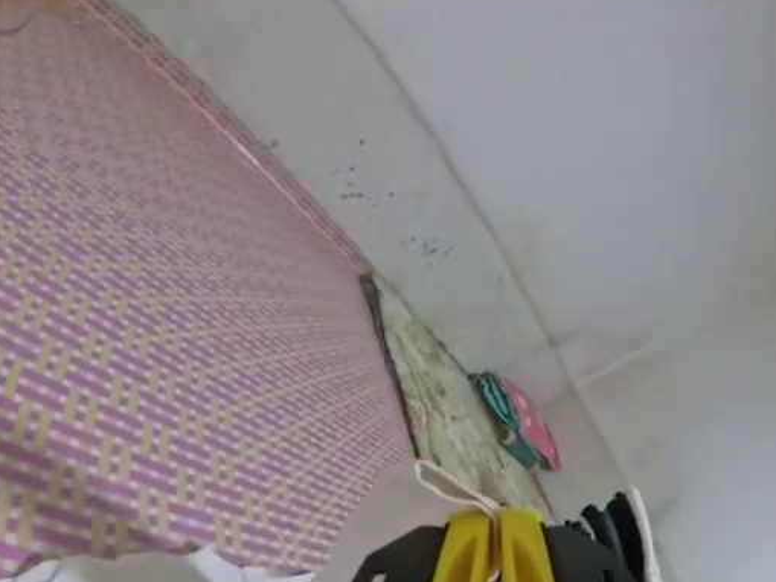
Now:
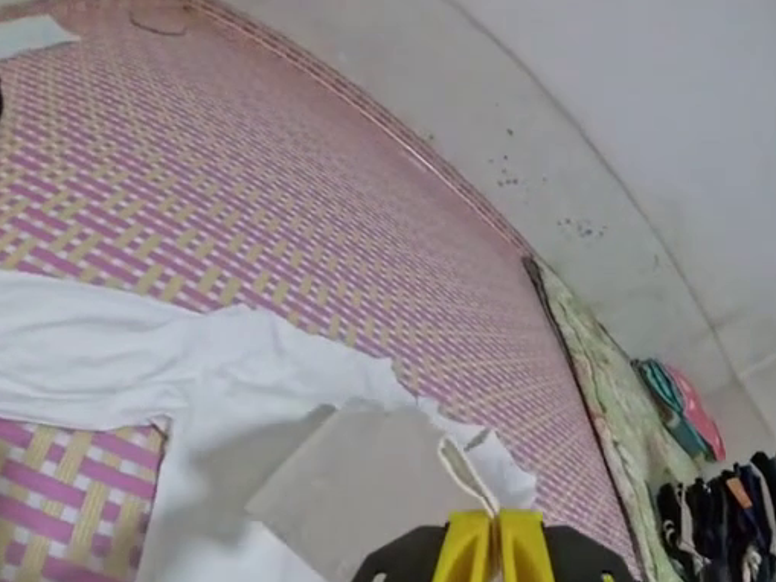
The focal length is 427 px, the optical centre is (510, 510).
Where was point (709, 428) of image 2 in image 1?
[544, 439]
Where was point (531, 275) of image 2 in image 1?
[367, 294]
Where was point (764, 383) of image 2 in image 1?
[603, 396]
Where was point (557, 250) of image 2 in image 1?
[397, 268]
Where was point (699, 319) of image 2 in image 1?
[540, 335]
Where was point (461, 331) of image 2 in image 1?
[268, 420]
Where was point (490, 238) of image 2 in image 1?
[322, 259]
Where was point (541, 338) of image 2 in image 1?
[368, 384]
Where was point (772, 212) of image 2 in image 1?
[626, 235]
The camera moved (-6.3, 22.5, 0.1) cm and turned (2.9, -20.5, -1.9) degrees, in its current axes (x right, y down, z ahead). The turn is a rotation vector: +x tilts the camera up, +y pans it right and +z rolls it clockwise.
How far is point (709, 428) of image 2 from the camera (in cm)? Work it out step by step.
Same point in image 1: (544, 439)
Lens distortion: too large to triangulate
Depth by eye ≈ 244.7 cm
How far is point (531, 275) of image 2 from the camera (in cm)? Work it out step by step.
Same point in image 1: (367, 294)
Lens distortion: too large to triangulate
Depth by eye ≈ 167.4 cm
